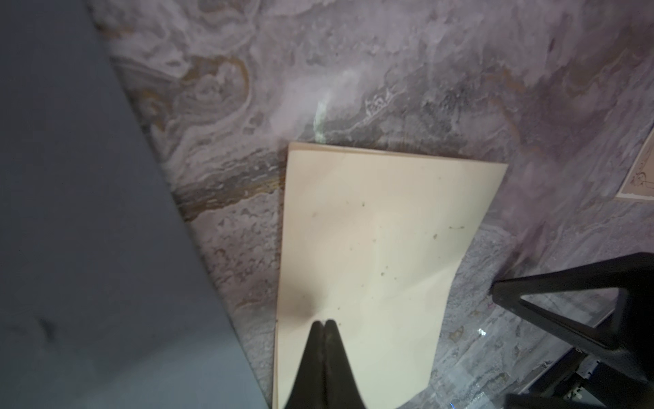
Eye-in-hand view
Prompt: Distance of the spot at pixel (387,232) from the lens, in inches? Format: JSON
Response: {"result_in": 4.0}

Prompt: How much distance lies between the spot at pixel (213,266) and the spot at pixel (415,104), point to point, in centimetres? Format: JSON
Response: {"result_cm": 9.4}

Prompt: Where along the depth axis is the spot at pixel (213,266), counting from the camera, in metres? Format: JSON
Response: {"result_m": 0.081}

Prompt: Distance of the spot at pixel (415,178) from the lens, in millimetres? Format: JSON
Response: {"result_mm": 99}

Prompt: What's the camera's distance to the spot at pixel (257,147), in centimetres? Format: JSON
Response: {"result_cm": 7.3}

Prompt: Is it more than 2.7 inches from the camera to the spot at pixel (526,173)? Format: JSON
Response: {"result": true}

